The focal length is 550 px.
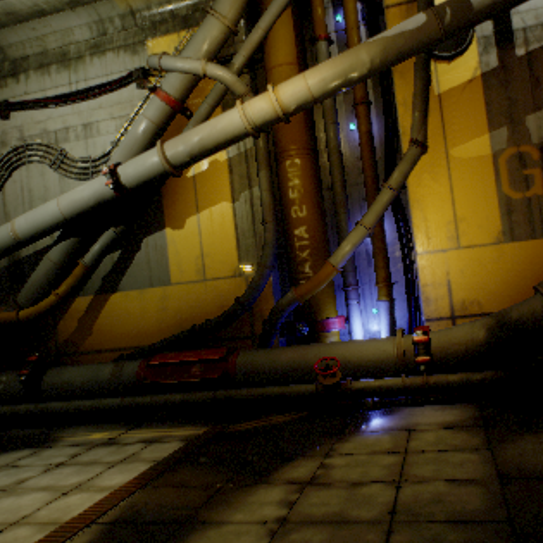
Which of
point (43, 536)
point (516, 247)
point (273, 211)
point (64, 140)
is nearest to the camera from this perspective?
point (43, 536)

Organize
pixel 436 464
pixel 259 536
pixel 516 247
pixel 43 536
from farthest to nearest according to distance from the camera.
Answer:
pixel 516 247
pixel 436 464
pixel 43 536
pixel 259 536

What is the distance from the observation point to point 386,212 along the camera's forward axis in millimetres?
9246

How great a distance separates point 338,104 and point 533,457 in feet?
22.3

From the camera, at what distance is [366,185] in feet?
29.4

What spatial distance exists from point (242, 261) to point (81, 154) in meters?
3.80

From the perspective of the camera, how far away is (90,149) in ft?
34.3

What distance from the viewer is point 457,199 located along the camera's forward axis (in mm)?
8477

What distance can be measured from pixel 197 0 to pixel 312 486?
859 centimetres

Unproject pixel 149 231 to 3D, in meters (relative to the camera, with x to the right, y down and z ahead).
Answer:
(-2.19, -0.74, 10.08)

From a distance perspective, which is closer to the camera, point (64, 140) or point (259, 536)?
point (259, 536)

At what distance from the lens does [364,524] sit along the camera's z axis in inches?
143

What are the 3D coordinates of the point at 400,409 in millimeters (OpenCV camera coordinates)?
(1611, 1687, 6763)

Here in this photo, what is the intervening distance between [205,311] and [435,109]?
508cm

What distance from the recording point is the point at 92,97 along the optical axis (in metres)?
10.5

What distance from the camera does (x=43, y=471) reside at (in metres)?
5.98

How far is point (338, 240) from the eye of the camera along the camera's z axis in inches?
359

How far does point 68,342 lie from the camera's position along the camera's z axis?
1057 cm

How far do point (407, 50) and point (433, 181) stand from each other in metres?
2.04

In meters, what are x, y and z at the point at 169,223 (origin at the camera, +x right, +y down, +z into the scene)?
(-1.79, -0.88, 9.95)

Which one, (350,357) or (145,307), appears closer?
(350,357)

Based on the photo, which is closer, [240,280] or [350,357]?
[350,357]

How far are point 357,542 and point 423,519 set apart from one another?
502mm
